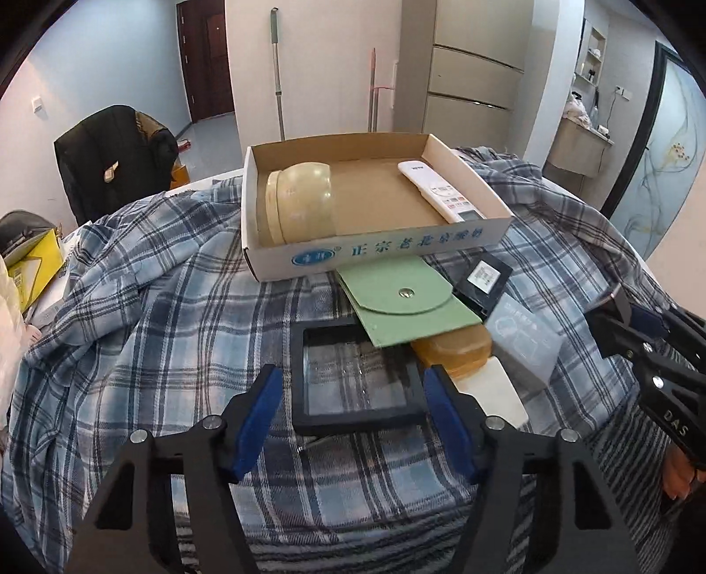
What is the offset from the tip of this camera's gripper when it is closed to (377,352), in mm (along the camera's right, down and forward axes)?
(17, 1, 44)

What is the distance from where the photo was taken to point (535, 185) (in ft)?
0.871

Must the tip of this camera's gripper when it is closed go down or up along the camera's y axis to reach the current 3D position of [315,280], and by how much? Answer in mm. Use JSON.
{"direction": "up", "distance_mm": 48}

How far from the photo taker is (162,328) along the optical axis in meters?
0.172

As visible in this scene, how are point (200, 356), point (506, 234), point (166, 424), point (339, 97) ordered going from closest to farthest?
point (166, 424)
point (200, 356)
point (506, 234)
point (339, 97)

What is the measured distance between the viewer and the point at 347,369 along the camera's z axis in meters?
0.167

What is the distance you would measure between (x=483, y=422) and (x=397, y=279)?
12.7 centimetres

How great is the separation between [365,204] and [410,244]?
0.281 ft

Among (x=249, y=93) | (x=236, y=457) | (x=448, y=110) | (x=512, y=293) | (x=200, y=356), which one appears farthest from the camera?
(x=249, y=93)

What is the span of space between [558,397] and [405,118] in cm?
153.1

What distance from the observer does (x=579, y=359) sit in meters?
0.171

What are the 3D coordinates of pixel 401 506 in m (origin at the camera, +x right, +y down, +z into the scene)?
(0.025, 0.108, 0.109)

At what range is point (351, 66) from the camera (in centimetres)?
109.8

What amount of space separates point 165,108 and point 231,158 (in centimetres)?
164.0

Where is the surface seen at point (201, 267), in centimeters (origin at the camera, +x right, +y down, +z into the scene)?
(-13.2, -2.6, 20.9)

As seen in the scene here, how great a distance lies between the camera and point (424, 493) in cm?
11.7

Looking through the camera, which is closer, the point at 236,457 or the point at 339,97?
the point at 236,457

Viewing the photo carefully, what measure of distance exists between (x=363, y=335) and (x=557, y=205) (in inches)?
12.05

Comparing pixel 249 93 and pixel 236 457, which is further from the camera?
pixel 249 93

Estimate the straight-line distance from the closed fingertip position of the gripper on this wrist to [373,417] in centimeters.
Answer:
2.7

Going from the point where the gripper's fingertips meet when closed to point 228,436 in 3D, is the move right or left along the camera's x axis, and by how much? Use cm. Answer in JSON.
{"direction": "left", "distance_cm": 3.7}

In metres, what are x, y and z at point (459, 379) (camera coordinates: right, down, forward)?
(0.061, 0.047, 0.142)

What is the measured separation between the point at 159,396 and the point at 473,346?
0.206 meters

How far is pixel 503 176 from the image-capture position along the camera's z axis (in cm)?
29.5

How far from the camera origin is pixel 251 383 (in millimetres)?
160

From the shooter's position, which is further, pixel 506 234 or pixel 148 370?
pixel 506 234

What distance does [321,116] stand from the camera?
132.3cm
